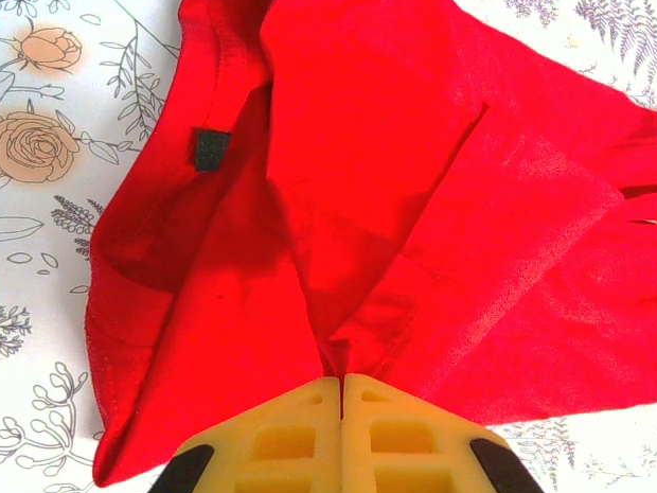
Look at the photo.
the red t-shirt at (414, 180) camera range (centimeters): 21.3
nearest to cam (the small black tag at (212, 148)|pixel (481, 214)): small black tag at (212, 148)
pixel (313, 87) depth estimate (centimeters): 19.5
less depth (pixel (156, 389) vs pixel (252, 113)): pixel (156, 389)
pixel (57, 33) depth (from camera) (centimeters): 15.7
